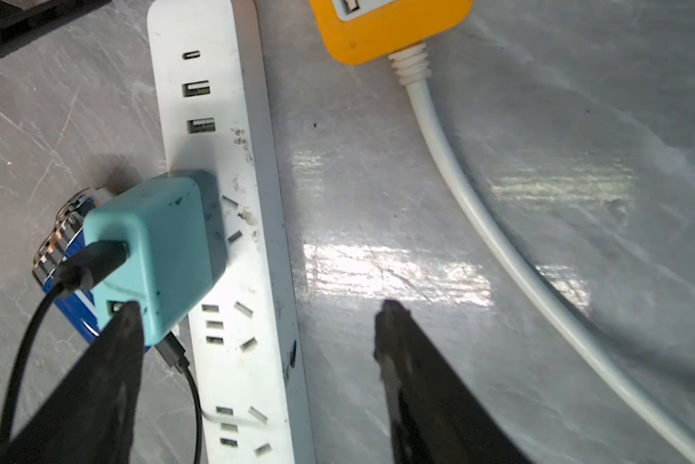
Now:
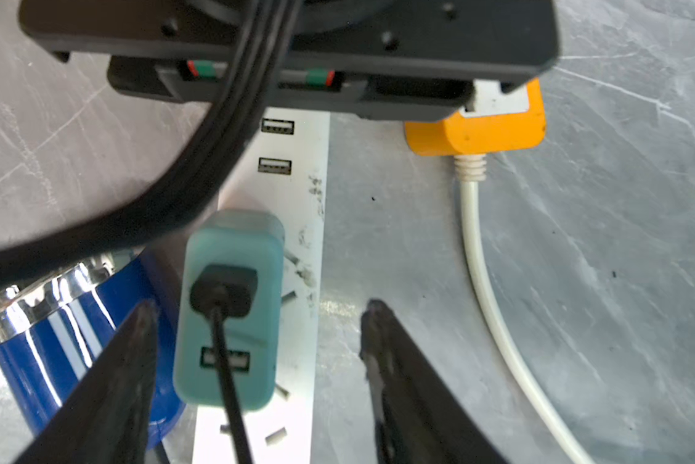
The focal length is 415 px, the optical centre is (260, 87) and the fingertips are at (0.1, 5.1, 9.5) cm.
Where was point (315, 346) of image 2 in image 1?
[268, 275]
